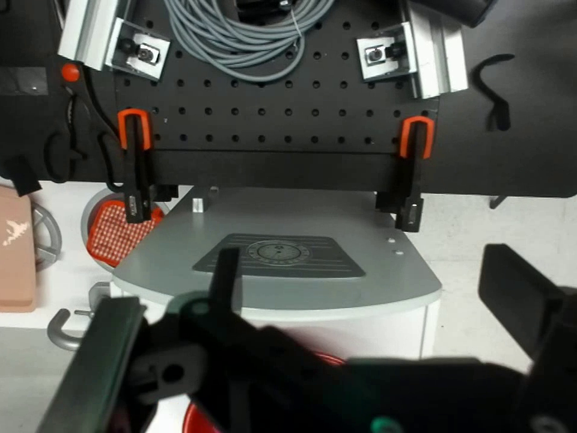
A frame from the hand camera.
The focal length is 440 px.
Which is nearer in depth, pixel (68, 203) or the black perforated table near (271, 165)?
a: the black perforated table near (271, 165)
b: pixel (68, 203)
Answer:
a
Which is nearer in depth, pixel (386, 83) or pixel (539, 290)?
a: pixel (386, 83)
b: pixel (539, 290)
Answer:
b
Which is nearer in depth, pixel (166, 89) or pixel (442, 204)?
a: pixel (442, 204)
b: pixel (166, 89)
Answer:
b
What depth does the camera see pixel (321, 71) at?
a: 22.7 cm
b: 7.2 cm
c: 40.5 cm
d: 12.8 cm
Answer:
c
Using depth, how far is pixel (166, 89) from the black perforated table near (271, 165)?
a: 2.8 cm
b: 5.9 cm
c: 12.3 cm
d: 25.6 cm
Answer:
c
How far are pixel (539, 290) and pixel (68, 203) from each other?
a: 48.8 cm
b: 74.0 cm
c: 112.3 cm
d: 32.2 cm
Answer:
b
